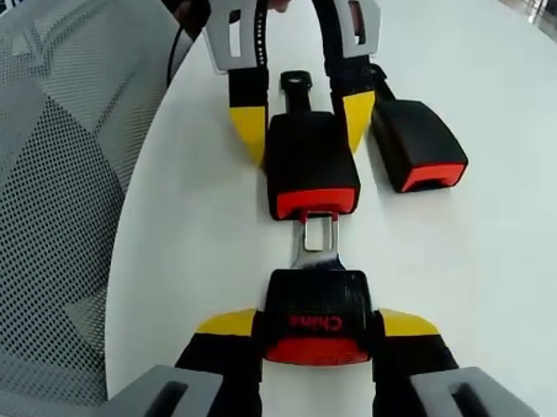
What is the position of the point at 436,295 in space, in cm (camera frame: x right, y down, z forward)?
(8.9, 5.1, 12.4)

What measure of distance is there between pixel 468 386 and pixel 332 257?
3.87 inches

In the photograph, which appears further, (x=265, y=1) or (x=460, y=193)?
(x=460, y=193)

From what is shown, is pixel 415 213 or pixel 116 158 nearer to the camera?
pixel 415 213

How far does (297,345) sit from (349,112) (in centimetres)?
12.9

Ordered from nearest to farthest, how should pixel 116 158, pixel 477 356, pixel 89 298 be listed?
pixel 477 356 < pixel 89 298 < pixel 116 158

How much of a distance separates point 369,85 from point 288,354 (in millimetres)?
151

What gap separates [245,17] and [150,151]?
136 mm

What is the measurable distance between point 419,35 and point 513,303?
37.9cm

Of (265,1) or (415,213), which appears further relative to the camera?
(415,213)

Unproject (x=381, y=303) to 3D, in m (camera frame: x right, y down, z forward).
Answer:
(0.054, 0.052, 0.127)

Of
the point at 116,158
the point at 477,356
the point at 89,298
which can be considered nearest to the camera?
the point at 477,356

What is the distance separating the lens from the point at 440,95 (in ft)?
0.704

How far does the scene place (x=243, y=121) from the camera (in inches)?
5.69

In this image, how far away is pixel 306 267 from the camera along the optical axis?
0.446 feet

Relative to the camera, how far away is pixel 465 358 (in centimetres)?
10.2

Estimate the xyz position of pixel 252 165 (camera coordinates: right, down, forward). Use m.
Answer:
(-0.019, -0.030, 0.181)

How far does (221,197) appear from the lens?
16.9 centimetres

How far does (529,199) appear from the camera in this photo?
146mm

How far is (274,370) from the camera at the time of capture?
0.114 metres

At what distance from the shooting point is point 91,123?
17.8 cm

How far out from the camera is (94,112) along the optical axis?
0.594 ft

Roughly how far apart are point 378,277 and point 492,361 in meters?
0.096
